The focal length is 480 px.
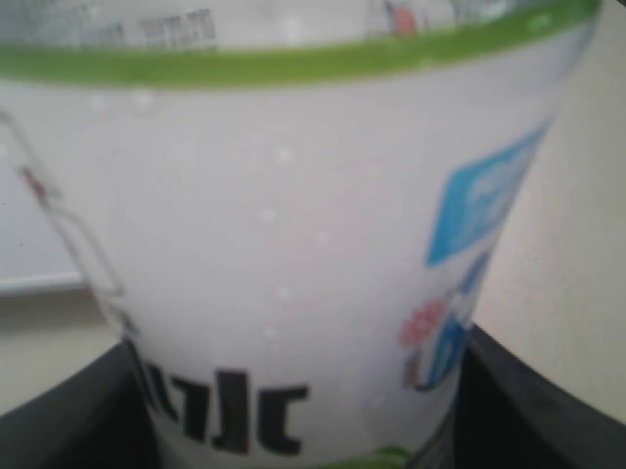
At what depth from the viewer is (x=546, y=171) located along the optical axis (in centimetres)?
27.5

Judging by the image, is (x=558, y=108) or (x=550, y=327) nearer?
(x=550, y=327)

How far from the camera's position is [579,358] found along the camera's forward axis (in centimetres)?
17.5

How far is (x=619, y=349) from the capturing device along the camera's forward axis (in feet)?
0.581

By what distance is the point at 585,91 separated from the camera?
1.171 feet

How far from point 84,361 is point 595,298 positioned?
0.670ft

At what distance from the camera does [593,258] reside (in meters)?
0.216

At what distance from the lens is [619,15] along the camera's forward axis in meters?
0.499

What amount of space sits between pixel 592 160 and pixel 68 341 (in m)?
0.285

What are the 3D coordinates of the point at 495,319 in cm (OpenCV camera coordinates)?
(7.3, 4.2, 19.2)

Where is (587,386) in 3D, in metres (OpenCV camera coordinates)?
(0.094, 0.059, 0.166)

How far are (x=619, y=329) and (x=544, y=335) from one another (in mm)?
28

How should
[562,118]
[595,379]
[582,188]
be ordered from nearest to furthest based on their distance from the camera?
[595,379] < [582,188] < [562,118]

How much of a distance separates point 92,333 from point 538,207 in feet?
0.715

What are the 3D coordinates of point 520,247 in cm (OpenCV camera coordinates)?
(9.7, 1.6, 22.5)

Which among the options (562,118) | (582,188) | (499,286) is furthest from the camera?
(562,118)

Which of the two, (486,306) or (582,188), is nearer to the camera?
(486,306)

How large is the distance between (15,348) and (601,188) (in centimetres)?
28.8

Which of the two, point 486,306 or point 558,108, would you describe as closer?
point 486,306

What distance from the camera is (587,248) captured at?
22.1 cm

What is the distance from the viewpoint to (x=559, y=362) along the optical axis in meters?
0.174

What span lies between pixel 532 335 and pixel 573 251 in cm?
5.8

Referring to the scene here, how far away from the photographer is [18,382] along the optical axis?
7.18 inches
